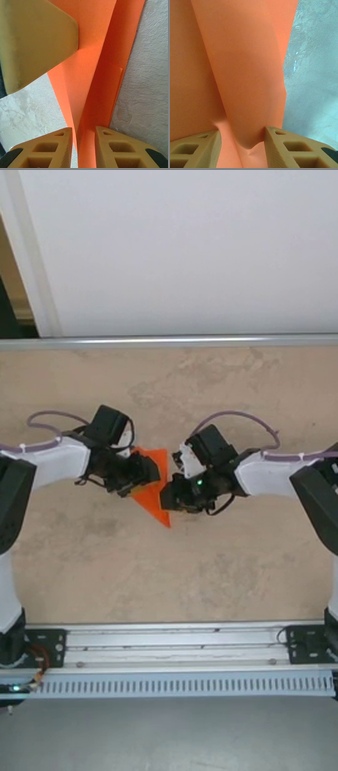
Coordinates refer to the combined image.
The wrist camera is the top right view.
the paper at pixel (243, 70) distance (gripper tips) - 2 in
